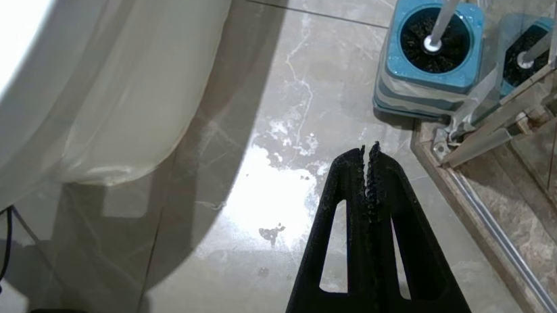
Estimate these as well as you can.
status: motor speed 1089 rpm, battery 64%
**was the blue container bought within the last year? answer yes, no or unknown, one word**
unknown

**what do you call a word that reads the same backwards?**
a palindrome

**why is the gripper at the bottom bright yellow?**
it isn't yellow, the gripper is black.

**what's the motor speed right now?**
the motor speed is 1089 rpm.

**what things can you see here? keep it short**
a black gripper, tiled floor, a white rounded fixture, a brush holder and a glass panel

**For this image, determine the depth of the spot at pixel (40, 222). Report lengths in inches. Number only.**
25.7

